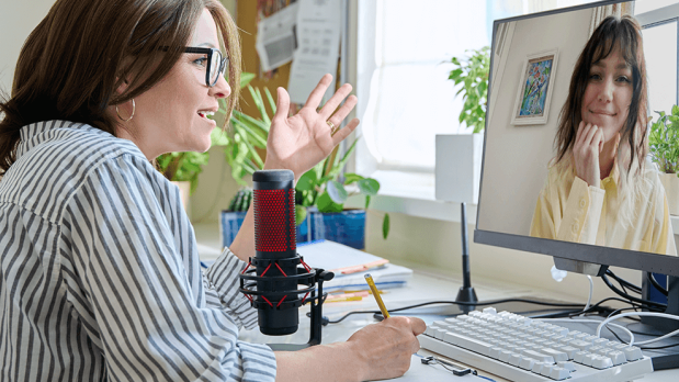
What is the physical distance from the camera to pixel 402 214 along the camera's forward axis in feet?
6.92

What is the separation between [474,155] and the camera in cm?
157

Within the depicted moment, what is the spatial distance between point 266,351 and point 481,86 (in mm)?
1017

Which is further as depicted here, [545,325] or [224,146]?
[224,146]

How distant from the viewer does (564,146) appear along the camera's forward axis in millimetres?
1169

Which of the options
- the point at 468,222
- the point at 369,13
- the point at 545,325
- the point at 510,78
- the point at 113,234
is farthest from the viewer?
the point at 369,13

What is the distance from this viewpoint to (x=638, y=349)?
94 centimetres

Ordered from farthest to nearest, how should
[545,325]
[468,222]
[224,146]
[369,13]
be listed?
[224,146] → [369,13] → [468,222] → [545,325]

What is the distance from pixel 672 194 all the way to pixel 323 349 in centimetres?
50

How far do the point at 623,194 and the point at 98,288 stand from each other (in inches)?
27.8

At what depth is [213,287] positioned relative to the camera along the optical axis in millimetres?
1241

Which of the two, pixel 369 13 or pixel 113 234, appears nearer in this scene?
pixel 113 234

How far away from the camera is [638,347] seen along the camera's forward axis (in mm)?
1030

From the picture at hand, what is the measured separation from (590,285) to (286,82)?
1433 mm

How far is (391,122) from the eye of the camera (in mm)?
2216

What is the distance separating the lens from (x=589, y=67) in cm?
113

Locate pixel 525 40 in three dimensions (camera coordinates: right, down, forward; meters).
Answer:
(0.30, -0.24, 1.27)

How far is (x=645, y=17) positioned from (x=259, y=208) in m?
0.58

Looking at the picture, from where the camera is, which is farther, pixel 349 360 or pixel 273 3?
pixel 273 3

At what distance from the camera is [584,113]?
1137 millimetres

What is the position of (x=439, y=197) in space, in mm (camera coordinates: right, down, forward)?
(208, 13, 1638)

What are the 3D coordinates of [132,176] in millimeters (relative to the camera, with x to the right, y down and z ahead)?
(-209, -15, 796)

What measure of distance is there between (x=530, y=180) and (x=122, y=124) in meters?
0.63
